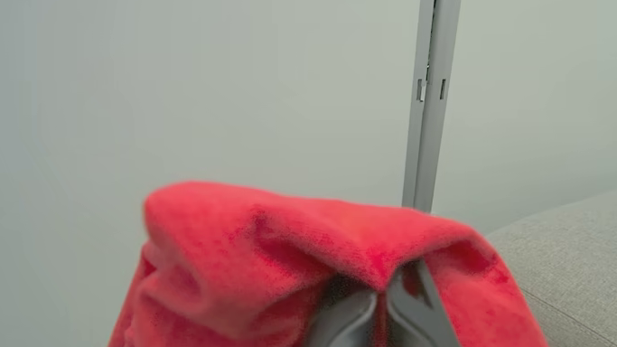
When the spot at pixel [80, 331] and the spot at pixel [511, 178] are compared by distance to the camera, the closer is the spot at pixel [80, 331].
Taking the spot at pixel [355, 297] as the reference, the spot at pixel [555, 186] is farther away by 0.923 meters.
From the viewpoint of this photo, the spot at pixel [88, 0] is 0.491 meters away.
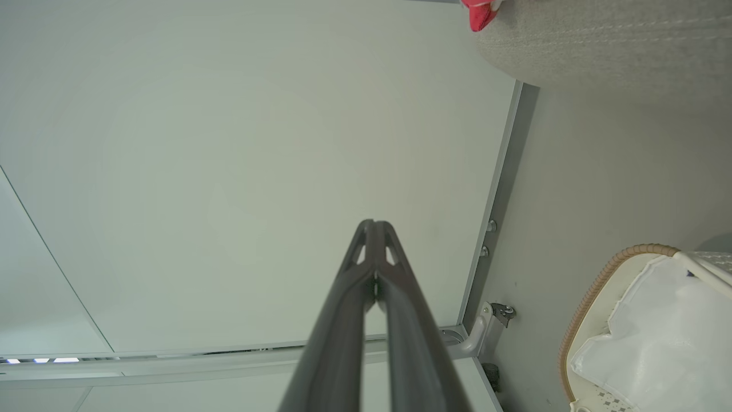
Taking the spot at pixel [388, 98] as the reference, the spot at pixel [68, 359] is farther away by 0.218 meters.
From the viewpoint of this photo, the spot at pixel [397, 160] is 0.674 meters away.
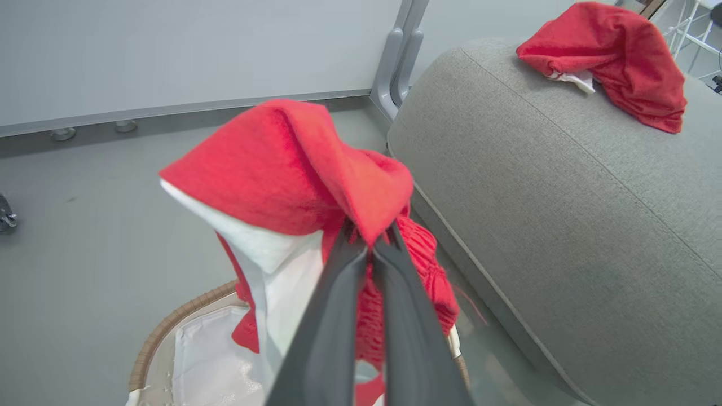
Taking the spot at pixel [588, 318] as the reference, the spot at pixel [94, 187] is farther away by 0.139 meters.
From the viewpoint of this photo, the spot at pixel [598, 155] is 0.299 meters away.
